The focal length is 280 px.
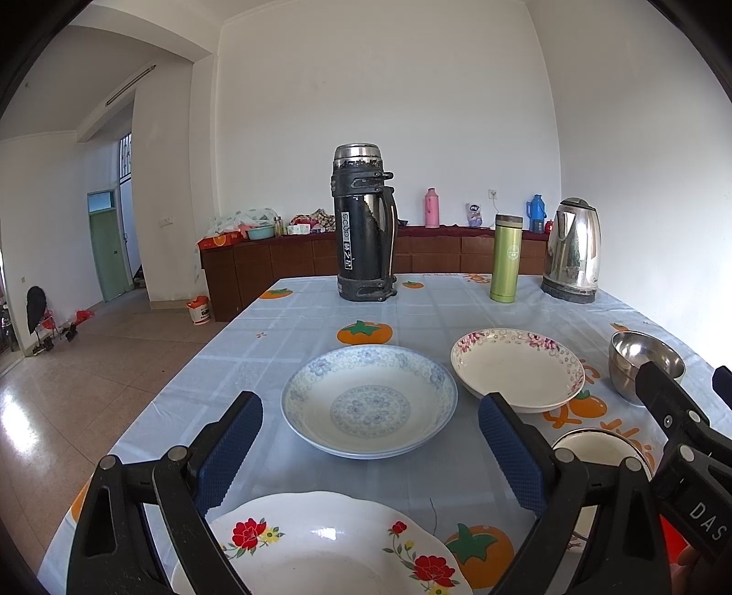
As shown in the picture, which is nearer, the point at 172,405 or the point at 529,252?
the point at 172,405

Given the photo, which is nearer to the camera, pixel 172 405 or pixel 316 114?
pixel 172 405

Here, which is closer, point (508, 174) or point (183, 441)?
point (183, 441)

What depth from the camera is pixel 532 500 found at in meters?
0.060

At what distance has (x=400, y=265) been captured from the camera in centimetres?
228.5

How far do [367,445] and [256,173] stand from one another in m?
2.929

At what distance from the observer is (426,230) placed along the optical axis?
2.330m

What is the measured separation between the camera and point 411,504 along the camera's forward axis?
0.179m

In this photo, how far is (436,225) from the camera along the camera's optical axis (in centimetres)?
236.7

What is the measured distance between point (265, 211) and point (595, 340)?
2.778m

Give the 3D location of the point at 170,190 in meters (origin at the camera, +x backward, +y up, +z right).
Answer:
(-2.506, 1.496, -2.378)

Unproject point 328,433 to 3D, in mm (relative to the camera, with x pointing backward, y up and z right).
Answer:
(-250, -112, -39)

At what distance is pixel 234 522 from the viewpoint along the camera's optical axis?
13.6 cm

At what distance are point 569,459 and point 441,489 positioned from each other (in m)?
0.159

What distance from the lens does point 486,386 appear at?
30.7cm

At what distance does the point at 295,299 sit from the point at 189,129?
323.3 centimetres

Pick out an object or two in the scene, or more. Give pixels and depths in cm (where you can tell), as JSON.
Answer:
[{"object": "scalloped red-flower plate", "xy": [330, 544], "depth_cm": 14.0}, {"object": "steel bowl", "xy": [643, 357]}, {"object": "blue-patterned plate", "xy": [369, 401], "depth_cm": 29.4}, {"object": "pink-rimmed plate", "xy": [517, 368], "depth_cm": 33.5}, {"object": "pale blue tablecloth", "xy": [293, 320], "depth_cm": 52.0}]

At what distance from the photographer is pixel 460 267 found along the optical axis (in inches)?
87.87
